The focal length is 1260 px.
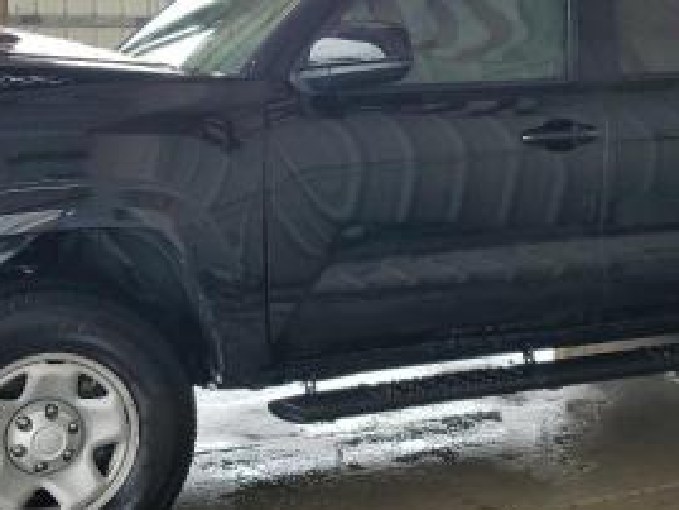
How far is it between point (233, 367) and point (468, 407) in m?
1.71

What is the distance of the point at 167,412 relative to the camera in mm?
3540

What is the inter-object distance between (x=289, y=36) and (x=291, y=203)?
0.50 meters

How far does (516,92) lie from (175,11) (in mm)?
1438

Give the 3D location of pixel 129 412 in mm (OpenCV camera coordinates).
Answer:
(-571, 431, 3523)

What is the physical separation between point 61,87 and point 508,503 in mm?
1906

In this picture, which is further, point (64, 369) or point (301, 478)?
point (301, 478)

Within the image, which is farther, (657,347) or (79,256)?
(657,347)

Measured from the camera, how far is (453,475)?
171 inches

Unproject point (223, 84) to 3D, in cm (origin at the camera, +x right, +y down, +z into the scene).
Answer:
(-33, -49, 360)

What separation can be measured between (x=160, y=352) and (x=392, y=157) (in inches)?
34.6

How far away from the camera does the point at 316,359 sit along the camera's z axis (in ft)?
12.5

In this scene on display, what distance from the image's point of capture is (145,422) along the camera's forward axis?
3.52 m

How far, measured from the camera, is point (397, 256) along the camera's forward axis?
3801mm

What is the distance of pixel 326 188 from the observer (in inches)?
145

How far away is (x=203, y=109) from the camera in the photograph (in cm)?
355

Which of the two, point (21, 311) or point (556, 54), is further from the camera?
point (556, 54)

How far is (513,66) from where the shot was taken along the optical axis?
396 centimetres

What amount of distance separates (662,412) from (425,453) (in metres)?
1.10

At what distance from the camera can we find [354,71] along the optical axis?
361 centimetres

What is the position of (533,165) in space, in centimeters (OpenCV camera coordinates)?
(61, -28, 392)
